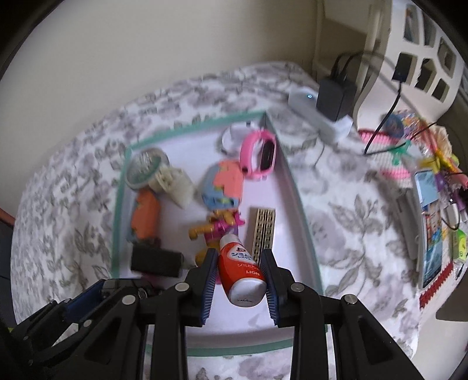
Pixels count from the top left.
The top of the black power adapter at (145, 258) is 0.052 m above the work surface.
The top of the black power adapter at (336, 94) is 0.094 m above the work surface.
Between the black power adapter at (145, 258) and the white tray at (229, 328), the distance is 0.114 m.
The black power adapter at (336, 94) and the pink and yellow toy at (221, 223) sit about 0.219 m from each other.
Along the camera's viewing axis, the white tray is 0.161 m out.
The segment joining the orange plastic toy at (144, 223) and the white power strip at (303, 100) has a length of 0.295 m.
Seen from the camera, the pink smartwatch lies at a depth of 0.219 m.
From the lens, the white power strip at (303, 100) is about 0.246 m away.
